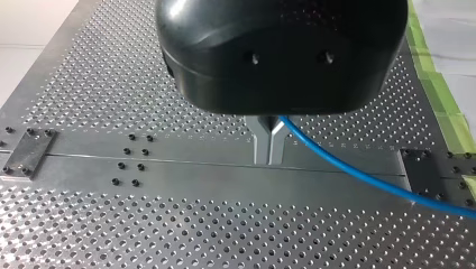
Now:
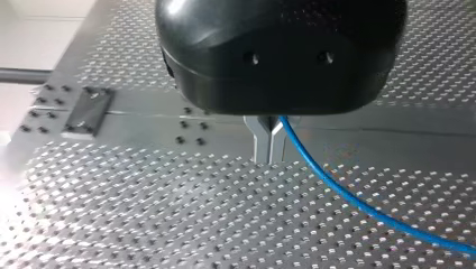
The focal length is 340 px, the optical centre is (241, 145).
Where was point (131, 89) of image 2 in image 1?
[74, 130]
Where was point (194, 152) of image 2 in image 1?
[130, 194]
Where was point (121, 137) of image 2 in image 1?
[60, 179]
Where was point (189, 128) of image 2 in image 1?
[126, 169]
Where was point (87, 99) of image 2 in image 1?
[29, 140]
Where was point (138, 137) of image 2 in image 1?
[76, 179]
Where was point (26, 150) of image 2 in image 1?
out of view
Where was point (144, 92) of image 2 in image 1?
[87, 133]
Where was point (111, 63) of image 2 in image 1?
[58, 103]
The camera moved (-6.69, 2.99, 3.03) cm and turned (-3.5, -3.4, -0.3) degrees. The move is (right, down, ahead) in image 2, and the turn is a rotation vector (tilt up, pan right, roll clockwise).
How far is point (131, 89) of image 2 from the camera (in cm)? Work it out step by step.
Same point in image 1: (74, 130)
Lens distortion: small
Without the rotation = (74, 130) rotated by (3.5, 3.4, 0.3) degrees = (98, 109)
Disparity in x = 98 - 131 = -33 px
Pixels from centre = 98 - 241 = -143 px
Depth = (focal length × move right - pixels from centre × move ahead) / disparity = (340 × (-6.69) - (-143) × 3.03) / (-33) = (-2274.6 - (-433.29)) / (-33) = -1841.31 / (-33) = 55.8 cm
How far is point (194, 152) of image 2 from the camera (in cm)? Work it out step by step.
Same point in image 1: (130, 194)
Lens distortion: small
Without the rotation = (130, 194) rotated by (3.5, 3.4, 0.3) degrees = (152, 172)
Disparity in x = 152 - 194 = -42 px
Pixels from centre = 152 - 241 = -89 px
Depth = (focal length × move right - pixels from centre × move ahead) / disparity = (340 × (-6.69) - (-89) × 3.03) / (-42) = (-2274.6 - (-269.67)) / (-42) = -2004.93 / (-42) = 47.7 cm
